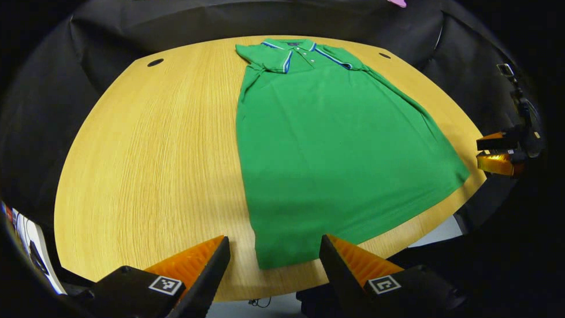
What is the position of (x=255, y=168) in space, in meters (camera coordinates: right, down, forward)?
(-0.030, 0.012, 0.198)

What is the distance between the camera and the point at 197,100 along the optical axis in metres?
0.268

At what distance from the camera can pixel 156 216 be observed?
15.6 centimetres

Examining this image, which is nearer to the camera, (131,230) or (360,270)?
(360,270)

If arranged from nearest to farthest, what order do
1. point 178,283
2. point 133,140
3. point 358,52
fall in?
point 178,283, point 133,140, point 358,52

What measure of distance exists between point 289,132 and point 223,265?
0.604 feet

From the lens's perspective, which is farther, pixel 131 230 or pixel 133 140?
pixel 133 140

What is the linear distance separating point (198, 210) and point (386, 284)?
0.574ft

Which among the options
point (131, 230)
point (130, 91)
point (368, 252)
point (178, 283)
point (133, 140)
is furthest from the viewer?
point (130, 91)

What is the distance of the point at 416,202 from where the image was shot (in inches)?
7.30

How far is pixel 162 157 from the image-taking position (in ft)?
0.653

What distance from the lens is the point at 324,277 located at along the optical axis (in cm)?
13.8

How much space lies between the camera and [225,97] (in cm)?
27.4

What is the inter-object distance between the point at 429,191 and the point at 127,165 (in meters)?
0.420

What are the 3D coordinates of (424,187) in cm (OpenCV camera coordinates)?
(19.8, 4.2, 19.8)

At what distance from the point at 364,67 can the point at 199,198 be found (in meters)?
0.476

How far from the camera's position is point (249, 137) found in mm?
223

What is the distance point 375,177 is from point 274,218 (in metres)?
0.131

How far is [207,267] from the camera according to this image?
3.50 inches

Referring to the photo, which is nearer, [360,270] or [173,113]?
[360,270]

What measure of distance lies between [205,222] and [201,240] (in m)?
0.021

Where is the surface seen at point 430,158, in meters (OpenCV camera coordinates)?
(0.240, -0.005, 0.230)

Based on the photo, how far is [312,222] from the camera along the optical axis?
0.548 feet
